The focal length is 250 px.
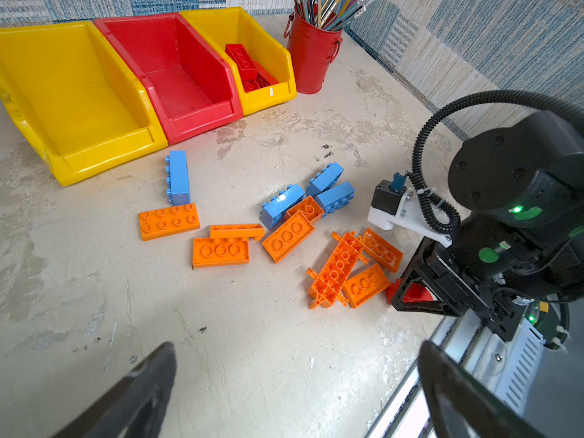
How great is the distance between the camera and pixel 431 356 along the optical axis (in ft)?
0.294

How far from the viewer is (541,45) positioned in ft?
1.516

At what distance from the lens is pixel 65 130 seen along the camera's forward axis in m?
0.325

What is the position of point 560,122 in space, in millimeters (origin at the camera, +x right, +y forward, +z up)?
(166, 147, 56)

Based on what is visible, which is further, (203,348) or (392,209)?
(392,209)

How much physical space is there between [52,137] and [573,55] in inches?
33.80

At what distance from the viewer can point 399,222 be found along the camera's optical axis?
0.277m

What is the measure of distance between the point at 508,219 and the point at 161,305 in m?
0.320

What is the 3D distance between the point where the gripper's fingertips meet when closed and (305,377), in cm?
20.8

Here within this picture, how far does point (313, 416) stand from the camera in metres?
0.256

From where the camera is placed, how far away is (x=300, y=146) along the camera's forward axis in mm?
429

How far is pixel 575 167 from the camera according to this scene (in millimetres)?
143

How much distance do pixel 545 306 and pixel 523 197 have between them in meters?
0.388

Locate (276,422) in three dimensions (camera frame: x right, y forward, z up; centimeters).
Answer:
(-1.5, 24.7, -18.6)

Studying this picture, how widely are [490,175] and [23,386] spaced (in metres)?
0.401

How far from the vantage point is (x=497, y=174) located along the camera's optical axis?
0.165 m

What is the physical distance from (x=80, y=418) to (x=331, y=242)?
31.3 centimetres

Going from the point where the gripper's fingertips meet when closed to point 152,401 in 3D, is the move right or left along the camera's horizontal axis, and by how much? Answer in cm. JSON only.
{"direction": "left", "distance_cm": 4.5}

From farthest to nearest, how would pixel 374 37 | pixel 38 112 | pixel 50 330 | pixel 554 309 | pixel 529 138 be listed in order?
pixel 374 37
pixel 554 309
pixel 38 112
pixel 50 330
pixel 529 138

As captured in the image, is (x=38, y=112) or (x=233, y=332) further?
(x=38, y=112)

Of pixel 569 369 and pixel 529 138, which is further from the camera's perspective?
pixel 569 369

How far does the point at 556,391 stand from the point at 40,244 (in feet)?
2.161

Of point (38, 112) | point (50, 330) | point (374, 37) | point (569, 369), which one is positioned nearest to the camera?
point (50, 330)

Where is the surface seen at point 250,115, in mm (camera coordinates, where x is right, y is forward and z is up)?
(-73, 431, 172)

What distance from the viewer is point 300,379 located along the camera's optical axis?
0.880ft

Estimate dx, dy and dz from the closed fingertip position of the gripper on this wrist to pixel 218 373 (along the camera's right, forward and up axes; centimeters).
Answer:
(-7.5, 15.7, -9.6)

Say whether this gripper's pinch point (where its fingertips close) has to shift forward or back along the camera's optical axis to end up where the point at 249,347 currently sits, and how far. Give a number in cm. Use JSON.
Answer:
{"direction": "forward", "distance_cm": 17.4}
